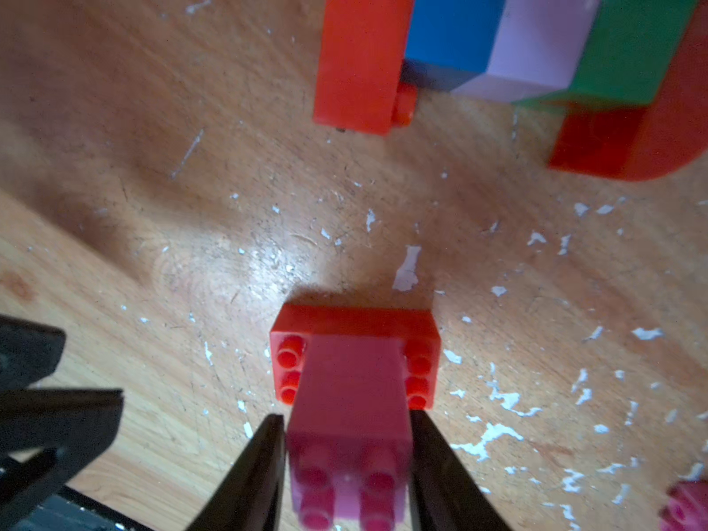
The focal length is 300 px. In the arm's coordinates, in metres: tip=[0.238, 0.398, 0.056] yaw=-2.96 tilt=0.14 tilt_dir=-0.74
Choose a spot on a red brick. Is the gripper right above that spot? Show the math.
Red brick: at (355, 321)
Going straight down, the gripper lands at: (347, 428)
Gap right in the image ≈ 0.001 m
Gap up in the image ≈ 0.017 m
Image right, in the arm's axes = (cos(yaw), sin(yaw)) = (cos(-2.96), sin(-2.96)) = (-0.984, -0.181)
Image up, in the arm's axes = (-sin(yaw), cos(yaw)) = (0.181, -0.984)
Move = gap right × image right + gap up × image up = 0.001 × (-0.984, -0.181) + 0.017 × (0.181, -0.984) = (0.002, -0.017) m
Goal = tip + move = (0.238, 0.398) + (0.002, -0.017) = (0.240, 0.381) m
Distance to move = √(0.002² + (-0.017)²) = 0.017 m
Lined up (within 0.02 m)? 0.017 < 0.02, so yes
